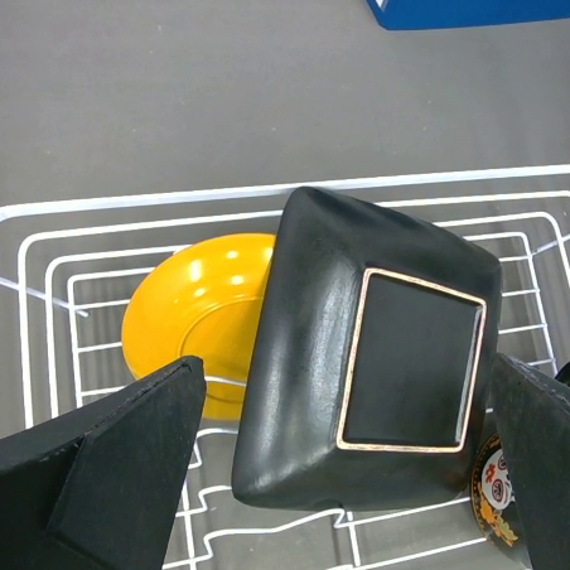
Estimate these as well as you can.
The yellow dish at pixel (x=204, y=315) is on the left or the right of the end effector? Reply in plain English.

Easy: left.

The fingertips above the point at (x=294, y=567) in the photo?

Yep.

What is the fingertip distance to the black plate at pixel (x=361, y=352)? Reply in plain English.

That's about 12.9 cm.

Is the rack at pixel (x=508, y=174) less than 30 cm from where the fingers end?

yep

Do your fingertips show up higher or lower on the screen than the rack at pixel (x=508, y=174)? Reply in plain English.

The fingertips are lower in the image.

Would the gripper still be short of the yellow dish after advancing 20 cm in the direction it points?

nope

